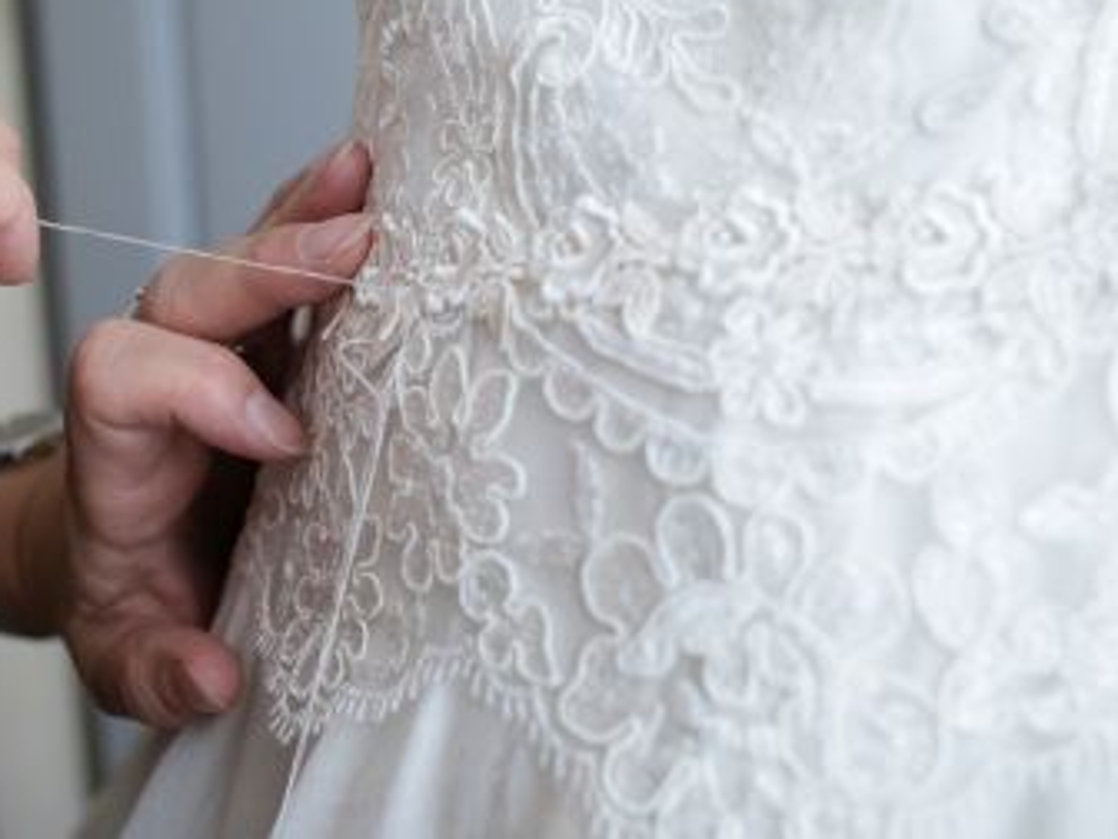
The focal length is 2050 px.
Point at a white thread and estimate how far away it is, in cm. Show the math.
Position in the image: (191, 251)
Endpoints: (34, 221), (351, 284)
Size in pixels = √((351 − 34)² + (284 − 221)²) = 323 px
True size ≈ 6.1 cm
Depth = focal length × true size ÷ size in pixels = 2050 × 6.1 ÷ 323 = 38.7 cm
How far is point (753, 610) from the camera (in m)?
0.30
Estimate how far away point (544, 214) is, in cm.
32.8
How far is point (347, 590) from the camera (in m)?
0.35
